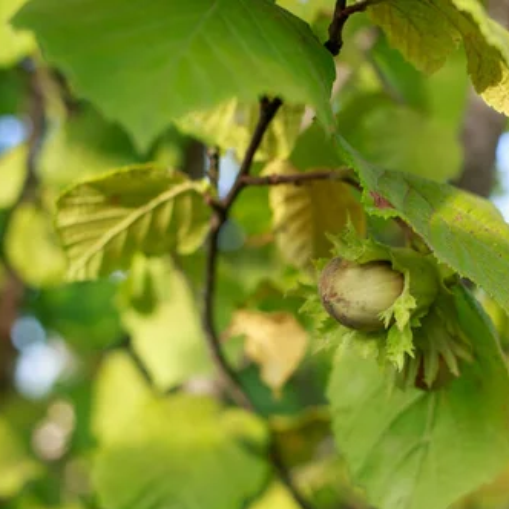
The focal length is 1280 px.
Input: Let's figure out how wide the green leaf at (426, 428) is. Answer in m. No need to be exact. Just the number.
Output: 0.04
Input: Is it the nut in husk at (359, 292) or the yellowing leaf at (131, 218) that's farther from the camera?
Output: yellowing leaf
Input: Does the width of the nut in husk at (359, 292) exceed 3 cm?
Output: No
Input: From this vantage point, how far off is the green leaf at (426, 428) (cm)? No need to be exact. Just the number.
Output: 28
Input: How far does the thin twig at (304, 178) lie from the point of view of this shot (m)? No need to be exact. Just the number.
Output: 0.28
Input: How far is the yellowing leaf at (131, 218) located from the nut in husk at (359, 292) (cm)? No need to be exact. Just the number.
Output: 8
